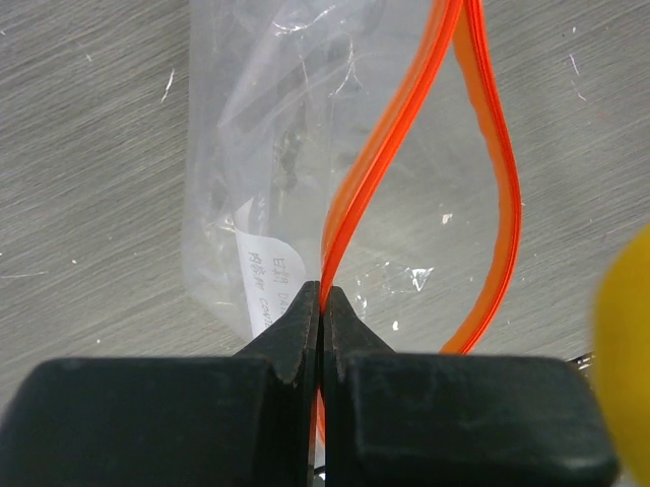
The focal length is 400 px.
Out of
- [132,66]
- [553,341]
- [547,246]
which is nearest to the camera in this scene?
[132,66]

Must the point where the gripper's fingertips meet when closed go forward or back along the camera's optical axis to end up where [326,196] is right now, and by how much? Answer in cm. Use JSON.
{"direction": "forward", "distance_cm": 16.5}

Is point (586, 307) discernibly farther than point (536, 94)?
Yes

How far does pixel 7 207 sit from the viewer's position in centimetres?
30.3

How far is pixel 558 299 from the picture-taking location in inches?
14.54

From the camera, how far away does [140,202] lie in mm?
311

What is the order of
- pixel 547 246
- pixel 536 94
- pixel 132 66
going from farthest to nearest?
pixel 547 246 > pixel 536 94 > pixel 132 66

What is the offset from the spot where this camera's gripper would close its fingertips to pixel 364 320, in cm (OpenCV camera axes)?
(3.7, 5.0, 20.9)

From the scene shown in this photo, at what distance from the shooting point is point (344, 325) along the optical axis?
10.0 cm

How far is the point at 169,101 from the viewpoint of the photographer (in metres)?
0.292

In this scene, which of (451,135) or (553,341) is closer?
(451,135)

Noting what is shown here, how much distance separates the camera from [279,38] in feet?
0.939

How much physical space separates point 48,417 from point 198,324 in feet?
1.085

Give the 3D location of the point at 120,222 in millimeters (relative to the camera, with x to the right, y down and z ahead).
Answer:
(-163, -18, 314)

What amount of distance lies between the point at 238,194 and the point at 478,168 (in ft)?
0.647

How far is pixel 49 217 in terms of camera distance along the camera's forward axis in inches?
12.12

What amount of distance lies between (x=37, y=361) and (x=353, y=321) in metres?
0.361

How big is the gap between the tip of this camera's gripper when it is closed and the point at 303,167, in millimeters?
178

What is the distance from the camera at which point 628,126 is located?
0.327m

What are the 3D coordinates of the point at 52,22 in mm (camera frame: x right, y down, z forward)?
(-188, -153, 271)

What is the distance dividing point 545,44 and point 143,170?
32.5 centimetres

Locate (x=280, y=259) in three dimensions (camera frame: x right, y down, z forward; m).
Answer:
(-0.037, 0.012, 0.336)

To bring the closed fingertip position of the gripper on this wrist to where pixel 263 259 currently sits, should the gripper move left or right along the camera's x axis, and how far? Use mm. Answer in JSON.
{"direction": "left", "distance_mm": 49}

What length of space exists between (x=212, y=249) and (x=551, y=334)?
32.6 centimetres

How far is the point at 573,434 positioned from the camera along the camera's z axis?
30 mm

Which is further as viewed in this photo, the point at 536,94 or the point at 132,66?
the point at 536,94

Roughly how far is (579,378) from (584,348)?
0.433 metres
